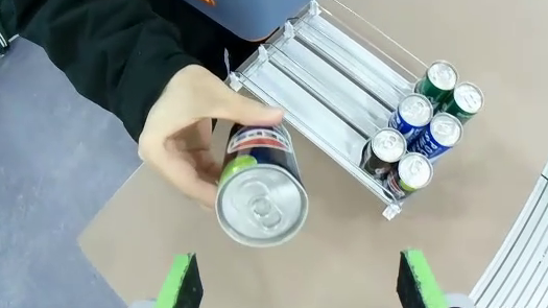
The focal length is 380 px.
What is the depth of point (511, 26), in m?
0.752
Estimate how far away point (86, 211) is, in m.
1.475
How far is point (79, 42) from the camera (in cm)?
34.4
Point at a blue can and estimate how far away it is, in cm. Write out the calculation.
Location: (441, 136)
Endpoints: (426, 128), (450, 149)
Size in the image = √((450 − 426)² + (149 − 128)²) = 32 px
True size ≈ 4.6 cm
Depth = focal length × true size ÷ size in the image = 380 × 4.6 ÷ 32 = 54.6 cm
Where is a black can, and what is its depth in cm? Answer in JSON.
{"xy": [262, 198], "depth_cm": 20.5}
